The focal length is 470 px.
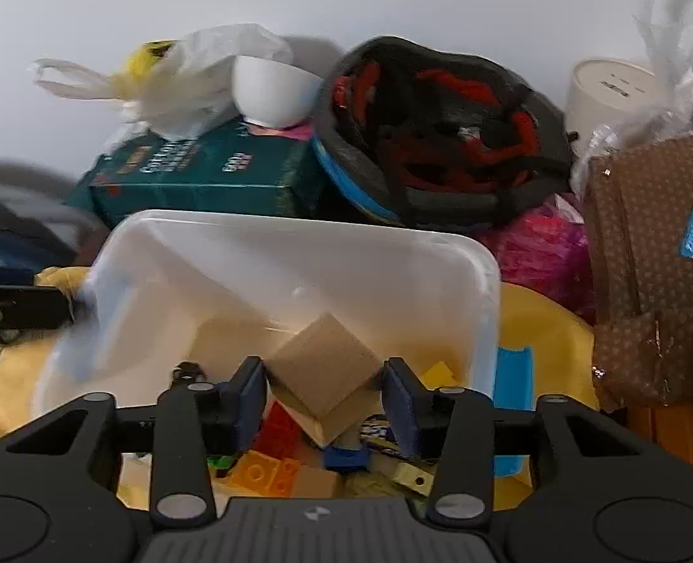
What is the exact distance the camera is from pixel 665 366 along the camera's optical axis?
235 mm

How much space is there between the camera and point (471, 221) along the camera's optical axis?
388 millimetres

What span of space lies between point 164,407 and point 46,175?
0.94 m

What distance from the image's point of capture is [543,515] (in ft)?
0.18

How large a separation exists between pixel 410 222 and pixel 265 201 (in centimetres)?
14.0

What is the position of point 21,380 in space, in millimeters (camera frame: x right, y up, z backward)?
(-332, -107, -395)

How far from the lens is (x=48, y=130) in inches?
27.23

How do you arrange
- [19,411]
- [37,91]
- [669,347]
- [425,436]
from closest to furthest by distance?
[425,436]
[669,347]
[19,411]
[37,91]

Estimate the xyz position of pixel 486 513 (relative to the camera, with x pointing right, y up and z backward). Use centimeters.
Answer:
(1.9, -3.2, -5.7)

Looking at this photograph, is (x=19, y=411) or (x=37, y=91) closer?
(x=19, y=411)

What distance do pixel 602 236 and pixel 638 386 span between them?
11.3cm

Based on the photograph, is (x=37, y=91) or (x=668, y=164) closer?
(x=668, y=164)

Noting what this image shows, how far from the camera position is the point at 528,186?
402 mm

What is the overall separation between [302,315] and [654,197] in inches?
11.45

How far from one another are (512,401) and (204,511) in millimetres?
220

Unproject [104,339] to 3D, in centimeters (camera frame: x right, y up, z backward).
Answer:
(-17.6, -4.4, -31.3)

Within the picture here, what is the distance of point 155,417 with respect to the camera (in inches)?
3.30

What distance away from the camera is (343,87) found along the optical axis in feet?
1.37

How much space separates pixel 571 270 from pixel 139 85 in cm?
42.7

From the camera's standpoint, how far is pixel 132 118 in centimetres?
42.5

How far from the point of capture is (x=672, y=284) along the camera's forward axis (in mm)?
252

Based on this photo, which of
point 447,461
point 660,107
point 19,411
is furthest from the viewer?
point 19,411

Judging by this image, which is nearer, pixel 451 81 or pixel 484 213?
pixel 484 213
